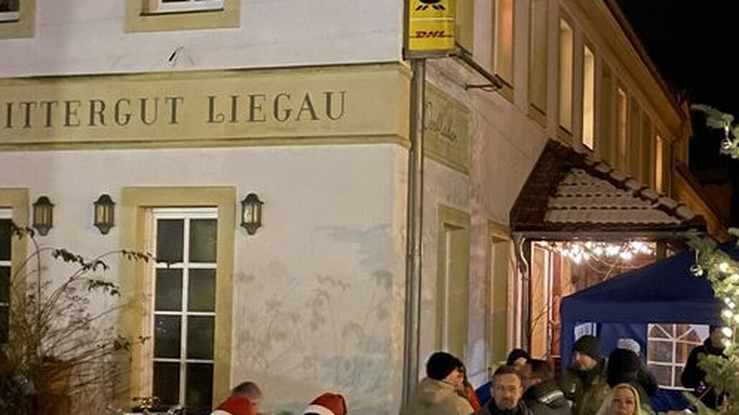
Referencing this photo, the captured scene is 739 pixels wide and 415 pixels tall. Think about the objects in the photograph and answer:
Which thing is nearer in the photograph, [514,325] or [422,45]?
[422,45]

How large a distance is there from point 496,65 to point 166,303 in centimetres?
568

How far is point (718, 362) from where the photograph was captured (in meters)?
7.31

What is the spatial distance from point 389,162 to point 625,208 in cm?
500

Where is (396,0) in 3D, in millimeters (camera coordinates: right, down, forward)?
(264, -1978, 11103)

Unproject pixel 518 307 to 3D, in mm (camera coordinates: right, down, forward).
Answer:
(2153, 1447, 16441)

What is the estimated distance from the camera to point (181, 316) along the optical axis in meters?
11.8

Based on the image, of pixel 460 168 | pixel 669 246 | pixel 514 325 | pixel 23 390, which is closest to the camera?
pixel 23 390

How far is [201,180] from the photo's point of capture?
38.1 ft

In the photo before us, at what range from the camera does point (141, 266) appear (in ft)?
38.6

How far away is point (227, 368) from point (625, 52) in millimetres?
16787

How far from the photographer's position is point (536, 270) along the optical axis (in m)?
18.2

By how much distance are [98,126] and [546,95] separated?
8.38m

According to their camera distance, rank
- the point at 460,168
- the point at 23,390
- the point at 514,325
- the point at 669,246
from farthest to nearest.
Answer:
the point at 669,246
the point at 514,325
the point at 460,168
the point at 23,390

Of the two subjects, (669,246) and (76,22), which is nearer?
(76,22)

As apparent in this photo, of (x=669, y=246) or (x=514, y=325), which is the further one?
(x=669, y=246)

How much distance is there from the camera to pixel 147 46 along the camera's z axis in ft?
38.7

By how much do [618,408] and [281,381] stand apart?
420cm

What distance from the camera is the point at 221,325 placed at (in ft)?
37.4

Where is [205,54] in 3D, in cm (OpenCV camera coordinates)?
(-165, -154, 1163)

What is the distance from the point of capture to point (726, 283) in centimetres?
753

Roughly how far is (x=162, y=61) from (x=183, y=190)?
1329 millimetres

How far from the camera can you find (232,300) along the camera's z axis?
11.4 metres
